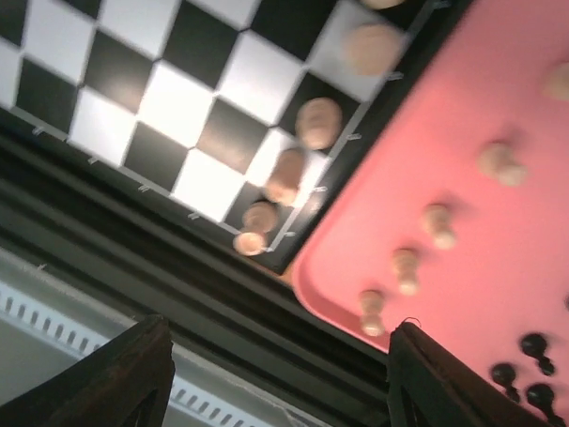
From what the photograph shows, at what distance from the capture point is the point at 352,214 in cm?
20.8

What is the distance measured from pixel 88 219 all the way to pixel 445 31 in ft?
0.77

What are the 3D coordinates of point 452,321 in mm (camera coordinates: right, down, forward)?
(106, 68, 232)

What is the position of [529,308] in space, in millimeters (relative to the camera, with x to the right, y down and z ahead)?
(146, 57, 220)

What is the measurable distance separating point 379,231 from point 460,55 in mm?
97

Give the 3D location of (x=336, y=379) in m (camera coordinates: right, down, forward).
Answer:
(0.039, 0.125, 0.276)

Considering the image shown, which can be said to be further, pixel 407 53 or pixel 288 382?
pixel 288 382

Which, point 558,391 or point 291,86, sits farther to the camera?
point 558,391

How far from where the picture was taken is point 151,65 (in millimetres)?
174

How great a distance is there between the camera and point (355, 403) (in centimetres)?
28.0

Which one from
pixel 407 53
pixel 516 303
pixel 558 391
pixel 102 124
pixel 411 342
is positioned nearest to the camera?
pixel 411 342

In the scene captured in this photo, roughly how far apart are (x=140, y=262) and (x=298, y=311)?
0.11 m

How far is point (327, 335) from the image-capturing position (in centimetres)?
26.6

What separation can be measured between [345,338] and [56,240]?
21.4 centimetres

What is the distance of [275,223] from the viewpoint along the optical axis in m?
0.20

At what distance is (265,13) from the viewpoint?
157mm

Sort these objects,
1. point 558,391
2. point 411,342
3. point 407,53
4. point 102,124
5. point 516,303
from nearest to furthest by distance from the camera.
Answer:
point 411,342 → point 407,53 → point 102,124 → point 516,303 → point 558,391

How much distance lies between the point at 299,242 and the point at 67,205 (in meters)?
0.16

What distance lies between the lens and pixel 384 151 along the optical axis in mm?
190

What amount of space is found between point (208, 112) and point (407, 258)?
13.4 cm

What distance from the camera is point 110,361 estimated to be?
6.7 cm

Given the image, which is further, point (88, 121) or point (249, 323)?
point (249, 323)

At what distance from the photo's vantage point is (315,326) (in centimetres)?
26.3
